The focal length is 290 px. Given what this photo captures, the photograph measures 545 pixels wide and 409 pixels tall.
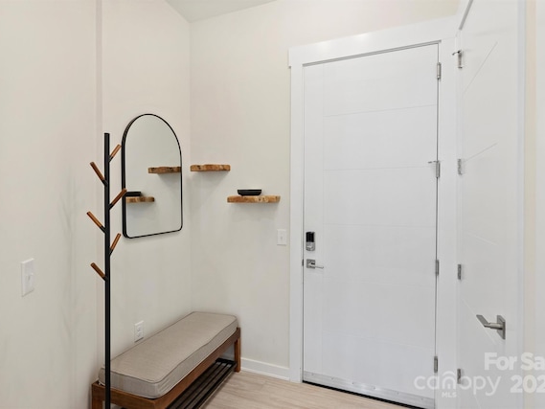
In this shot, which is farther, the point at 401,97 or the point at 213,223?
the point at 213,223

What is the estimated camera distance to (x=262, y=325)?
2.29 m

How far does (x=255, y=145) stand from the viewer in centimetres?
229

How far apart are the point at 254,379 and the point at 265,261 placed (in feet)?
2.94

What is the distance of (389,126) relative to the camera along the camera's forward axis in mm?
1908

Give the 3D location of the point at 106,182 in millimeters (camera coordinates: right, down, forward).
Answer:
(-817, -109, 1427)

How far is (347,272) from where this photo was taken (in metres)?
2.03

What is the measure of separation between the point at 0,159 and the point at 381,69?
6.99ft

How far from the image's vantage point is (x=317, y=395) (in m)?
2.00

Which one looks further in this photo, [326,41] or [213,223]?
[213,223]

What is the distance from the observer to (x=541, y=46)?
776 millimetres

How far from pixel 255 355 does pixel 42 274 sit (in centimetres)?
160

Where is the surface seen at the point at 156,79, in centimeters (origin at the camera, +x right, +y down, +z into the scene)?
(-86, -94, 215)

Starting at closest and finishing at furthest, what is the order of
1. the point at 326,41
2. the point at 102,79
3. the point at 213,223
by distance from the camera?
the point at 102,79 → the point at 326,41 → the point at 213,223

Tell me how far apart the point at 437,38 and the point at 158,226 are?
2.25 meters

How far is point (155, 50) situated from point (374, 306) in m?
2.43

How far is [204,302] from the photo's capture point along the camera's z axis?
8.19ft

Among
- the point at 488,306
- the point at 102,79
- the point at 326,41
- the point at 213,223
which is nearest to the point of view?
the point at 488,306

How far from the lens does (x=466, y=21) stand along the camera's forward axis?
5.06ft

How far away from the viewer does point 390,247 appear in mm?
1917

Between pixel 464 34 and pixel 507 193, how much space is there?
45.2 inches

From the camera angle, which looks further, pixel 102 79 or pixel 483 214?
pixel 102 79

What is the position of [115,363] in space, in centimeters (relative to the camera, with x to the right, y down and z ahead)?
(-90, 92, 167)
